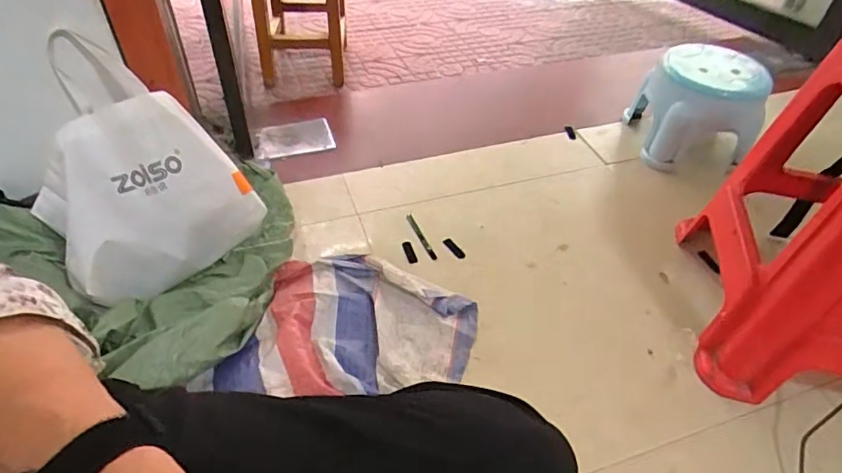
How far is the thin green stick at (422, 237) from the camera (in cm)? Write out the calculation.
Edges: (407, 214), (435, 260)
Physical span ≈ 10.6 cm
Span in the image = √((435 - 407)² + (260 - 214)²) = 54 px
Focal length ≈ 520 px
Distance from the camera = focal length × physical span / span in the image = 520 × 10.6 / 54 = 102.1 cm
